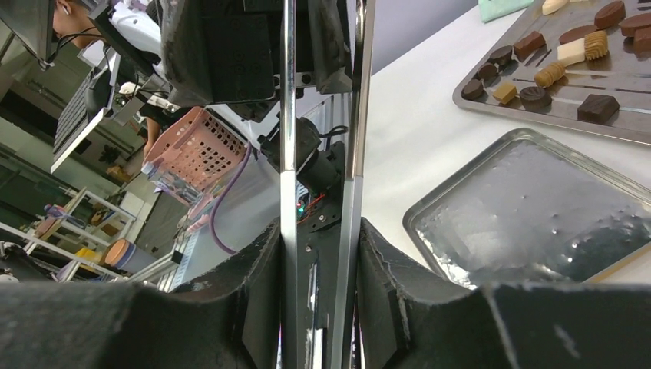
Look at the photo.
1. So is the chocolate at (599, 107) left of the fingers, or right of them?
Right
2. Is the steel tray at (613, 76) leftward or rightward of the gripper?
Right
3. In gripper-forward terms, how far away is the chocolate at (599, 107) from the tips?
Roughly 19.2 centimetres
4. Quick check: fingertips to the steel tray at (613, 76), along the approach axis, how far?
Roughly 23.9 centimetres
